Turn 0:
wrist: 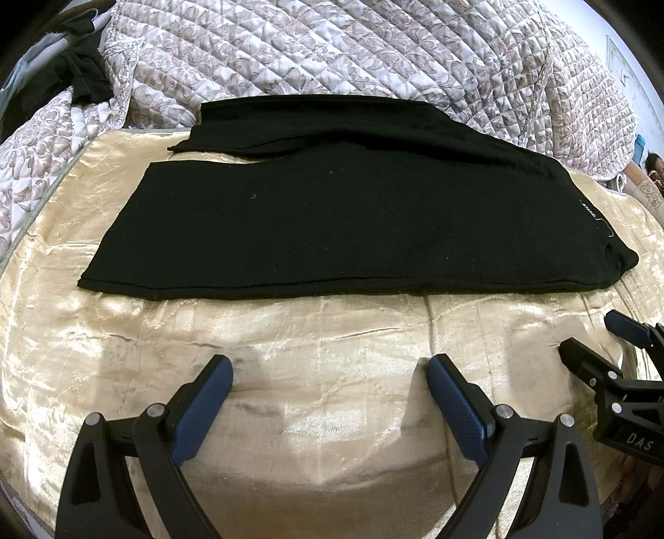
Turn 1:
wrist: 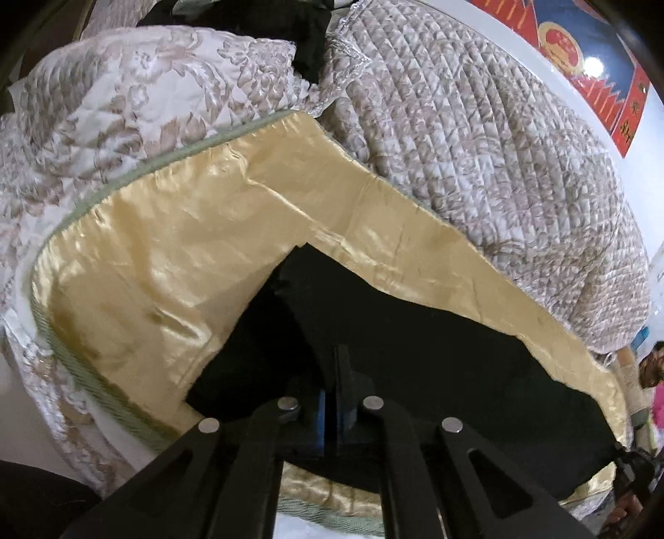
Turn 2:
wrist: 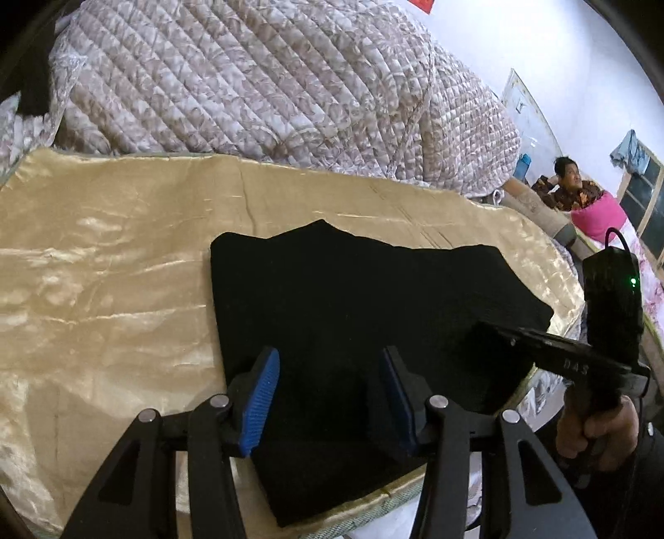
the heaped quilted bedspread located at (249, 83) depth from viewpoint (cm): 34.0
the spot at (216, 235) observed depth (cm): 22.0
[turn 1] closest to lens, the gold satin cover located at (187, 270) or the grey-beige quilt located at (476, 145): gold satin cover
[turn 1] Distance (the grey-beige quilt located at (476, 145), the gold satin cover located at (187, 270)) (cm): 54.2
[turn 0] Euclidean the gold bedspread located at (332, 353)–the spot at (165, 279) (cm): 11.0
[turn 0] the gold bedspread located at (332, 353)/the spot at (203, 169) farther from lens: spot at (203, 169)
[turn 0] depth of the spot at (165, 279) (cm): 13.5
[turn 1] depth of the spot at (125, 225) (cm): 13.6
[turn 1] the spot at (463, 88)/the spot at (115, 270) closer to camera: spot at (115, 270)
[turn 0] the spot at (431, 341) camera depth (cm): 11.2
